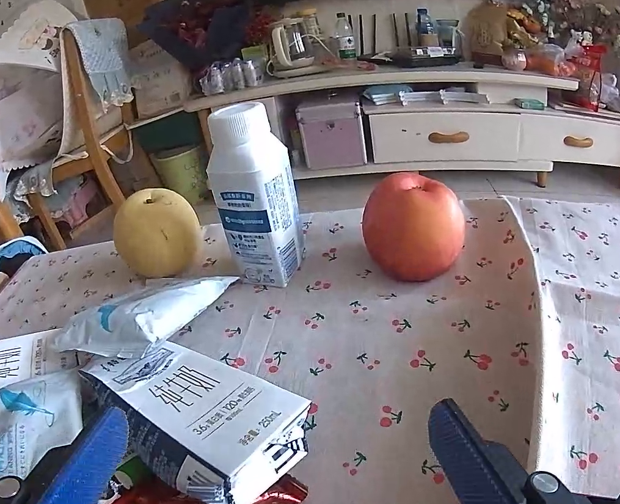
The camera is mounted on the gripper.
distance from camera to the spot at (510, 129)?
116.2 centimeters
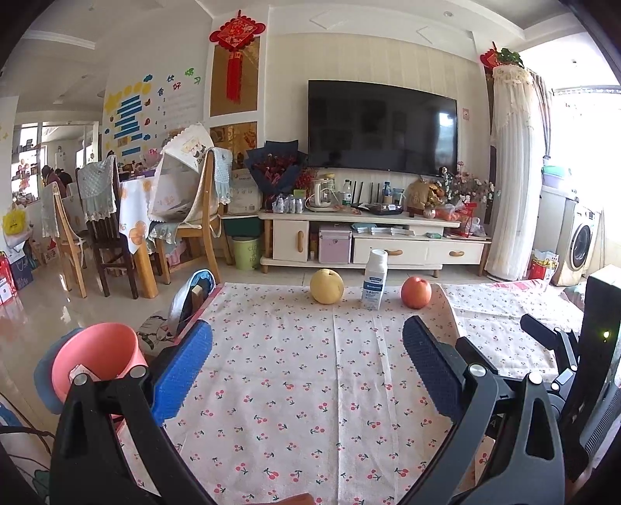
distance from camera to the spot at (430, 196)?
161.6 centimeters
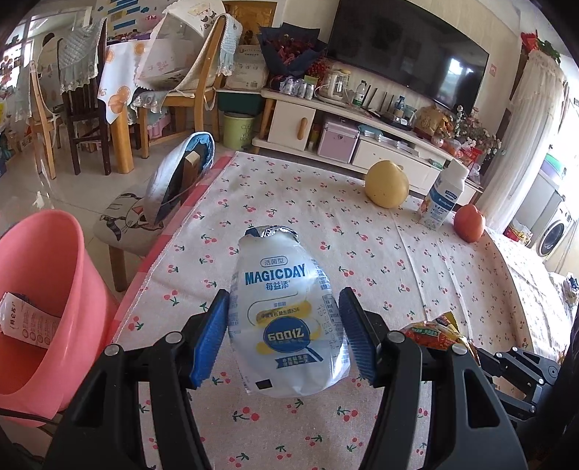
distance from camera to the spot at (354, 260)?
26.5 centimeters
